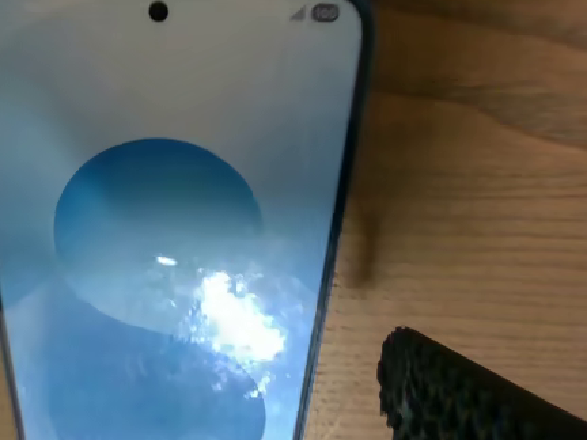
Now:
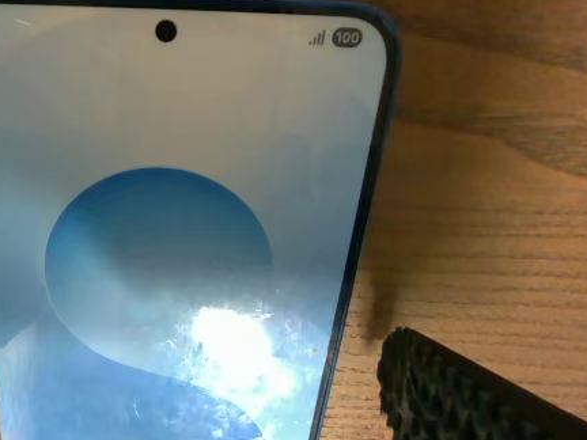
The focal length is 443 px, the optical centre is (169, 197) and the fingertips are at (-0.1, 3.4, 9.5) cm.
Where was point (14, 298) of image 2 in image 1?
[26, 262]
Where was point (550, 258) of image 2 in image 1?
[526, 219]
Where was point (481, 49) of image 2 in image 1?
[453, 21]
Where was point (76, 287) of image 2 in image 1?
[83, 250]
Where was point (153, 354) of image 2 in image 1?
[155, 313]
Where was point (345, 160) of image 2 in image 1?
[326, 131]
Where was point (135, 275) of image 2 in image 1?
[136, 238]
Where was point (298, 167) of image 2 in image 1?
[283, 138]
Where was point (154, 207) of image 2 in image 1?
[153, 175]
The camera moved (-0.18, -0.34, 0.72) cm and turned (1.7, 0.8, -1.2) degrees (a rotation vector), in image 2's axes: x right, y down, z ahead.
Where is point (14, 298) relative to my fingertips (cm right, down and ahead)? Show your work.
Match in image 1: (26, 262)
Lens distortion: small
With the camera's turn undone = (26, 262) rotated by (-1.7, -0.8, 1.2) degrees = (17, 273)
Shift in y = 273 − 298 = -25 px
Pixels from centre = 273 − 197 = 76 px
Depth = (focal length × move down − pixels from centre × move ahead) / shift = (443 × (-0.34) − 76 × 0.72) / (-25) = (-150.62 − 54.72) / (-25) = -205.34 / (-25) = 8.2 cm
Right of the camera = (x − centre x) × depth / focal length = (14 − 169) × 8.2 / 443 = -2.9 cm
Down from the camera = (y − centre y) × depth / focal length = (298 − 197) × 8.2 / 443 = 1.9 cm
Offset = (right, down, depth) − fingertips = (-2.9, 1.9, 8.2) − (-0.1, 3.4, 9.5) = (-2.8, -1.5, -1.3) cm
Would the fingertips close on that exact spot? no
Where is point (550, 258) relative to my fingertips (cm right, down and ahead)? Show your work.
Match in image 1: (526, 219)
Lens distortion: small
With the camera's turn undone = (526, 219) rotated by (-1.7, -0.8, 1.2) degrees = (516, 239)
Shift in x = 516 − 550 = -34 px
Pixels from centre = 516 − 169 = 347 px
Depth = (focal length × move right − pixels from centre × move ahead) / shift = (443 × (-0.18) − 347 × 0.72) / (-34) = (-79.74 − 249.84) / (-34) = -329.58 / (-34) = 9.7 cm
Right of the camera ≈ 8.5 cm
Down from the camera ≈ 1.4 cm
Offset = (right, down, depth) − fingertips = (8.5, 1.4, 9.7) − (-0.1, 3.4, 9.5) = (8.6, -2.0, 0.2) cm
Would the fingertips close on that exact spot? no
